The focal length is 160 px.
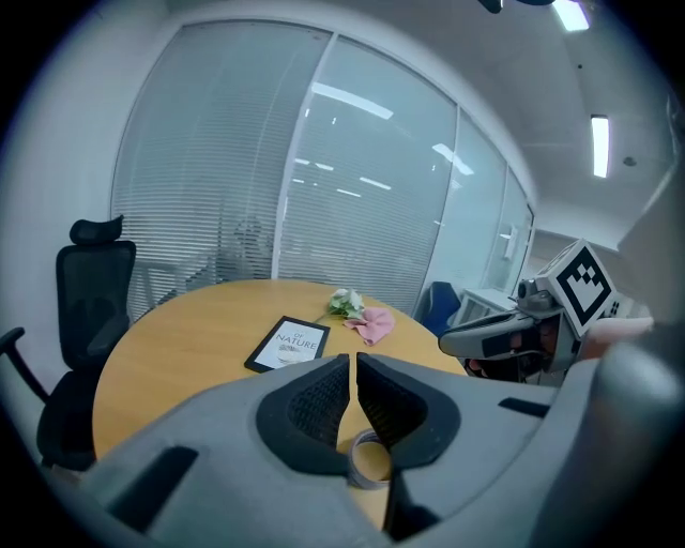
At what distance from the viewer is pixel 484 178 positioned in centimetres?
113.7

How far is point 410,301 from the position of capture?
1240mm

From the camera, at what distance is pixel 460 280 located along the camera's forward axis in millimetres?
1423

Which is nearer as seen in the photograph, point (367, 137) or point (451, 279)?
point (367, 137)

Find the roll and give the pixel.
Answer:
(369,460)

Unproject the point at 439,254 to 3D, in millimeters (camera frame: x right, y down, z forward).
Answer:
(750, -166, 1193)

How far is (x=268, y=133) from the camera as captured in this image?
0.598 m

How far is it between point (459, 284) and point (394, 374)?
5.774 feet

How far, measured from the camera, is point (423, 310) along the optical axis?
128.6 centimetres

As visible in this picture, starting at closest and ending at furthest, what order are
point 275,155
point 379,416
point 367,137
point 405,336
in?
point 379,416, point 405,336, point 275,155, point 367,137

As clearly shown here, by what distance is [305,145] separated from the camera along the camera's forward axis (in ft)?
2.201

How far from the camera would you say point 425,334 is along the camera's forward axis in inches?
22.48

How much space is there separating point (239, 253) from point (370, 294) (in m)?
0.835

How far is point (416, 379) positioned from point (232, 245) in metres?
0.919

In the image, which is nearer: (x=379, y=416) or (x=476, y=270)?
(x=379, y=416)

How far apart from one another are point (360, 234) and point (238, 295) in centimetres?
69.5

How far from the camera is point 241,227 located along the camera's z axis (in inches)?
27.94

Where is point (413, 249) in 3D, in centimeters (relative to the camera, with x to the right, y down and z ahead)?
(47.7, -17.6, 108.8)
